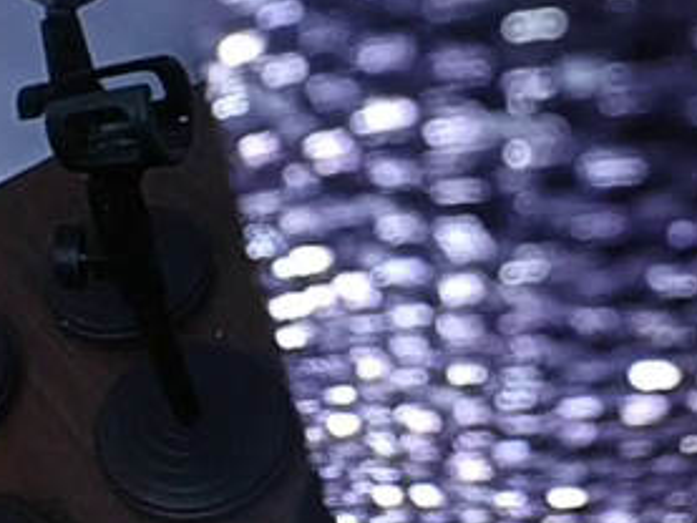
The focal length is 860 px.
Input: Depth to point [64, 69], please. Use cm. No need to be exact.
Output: 43 centimeters
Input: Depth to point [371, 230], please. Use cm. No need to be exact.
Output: 5 centimeters
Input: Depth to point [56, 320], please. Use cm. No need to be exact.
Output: 53 centimeters
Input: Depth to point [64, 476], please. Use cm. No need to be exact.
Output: 45 centimeters
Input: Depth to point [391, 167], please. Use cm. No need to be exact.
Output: 4 centimeters
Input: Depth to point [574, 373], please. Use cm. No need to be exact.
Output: 5 centimeters
